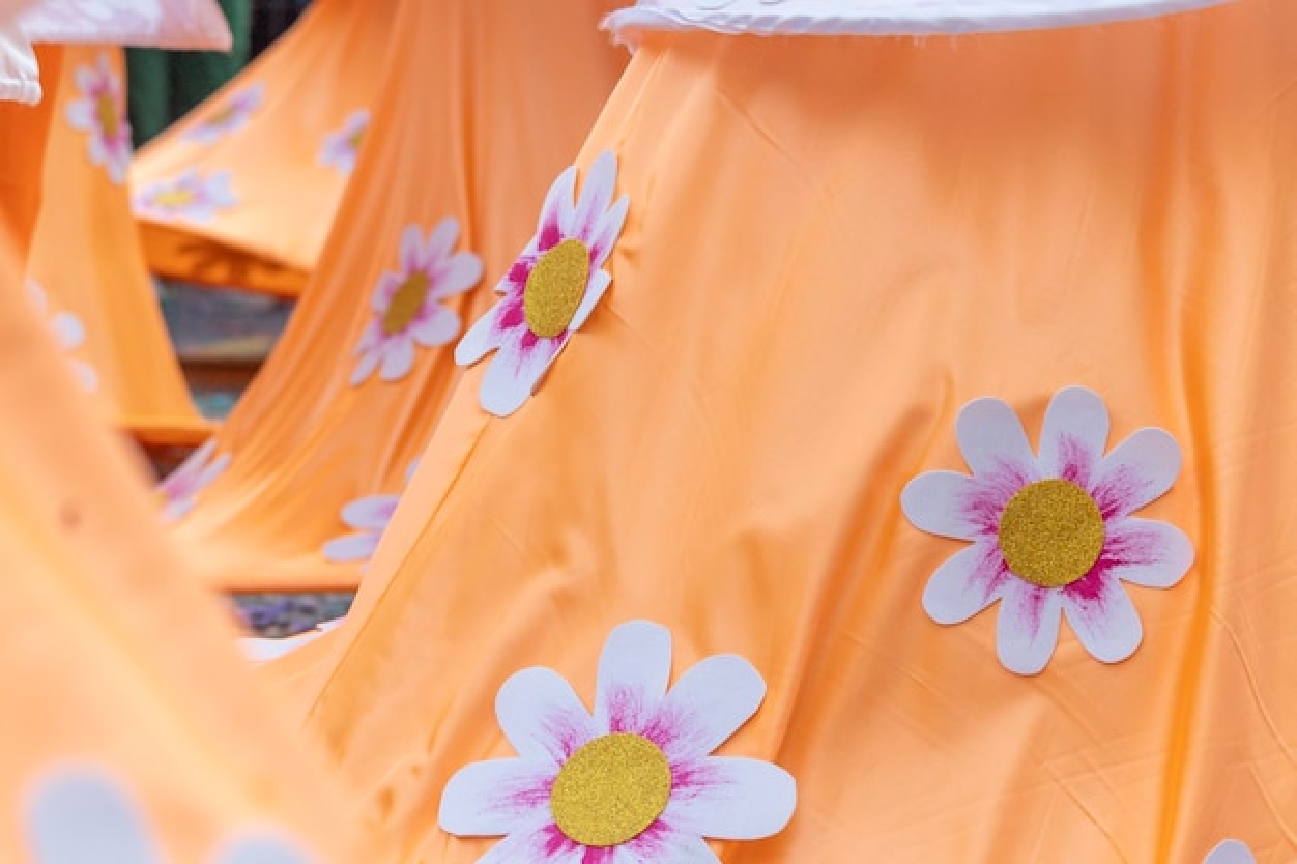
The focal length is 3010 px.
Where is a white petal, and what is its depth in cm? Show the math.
Location: (732, 798)
Endpoints: (668, 804), (796, 794)
Span in pixels = √((796 − 668)² + (804 − 794)²) = 128 px
Physical span ≈ 6.3 cm
Depth = focal length × physical span ÷ span in pixels = 3010 × 6.3 ÷ 128 = 148.1 cm
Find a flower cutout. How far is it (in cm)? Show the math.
Location: (1051, 529)
Endpoints: (981, 400), (1121, 659)
Span in pixels = √((1121 − 981)² + (659 − 400)²) = 294 px
Physical span ≈ 14.6 cm
Depth = focal length × physical span ÷ span in pixels = 3010 × 14.6 ÷ 294 = 149.5 cm
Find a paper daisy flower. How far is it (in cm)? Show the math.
Location: (622, 763)
Endpoints: (444, 796), (784, 771)
Span in pixels = √((784 − 444)² + (796 − 771)²) = 341 px
Physical span ≈ 16.8 cm
Depth = focal length × physical span ÷ span in pixels = 3010 × 16.8 ÷ 341 = 148.3 cm
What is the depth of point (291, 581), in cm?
218.3
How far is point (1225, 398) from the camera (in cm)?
148.8
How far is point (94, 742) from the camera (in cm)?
89.6
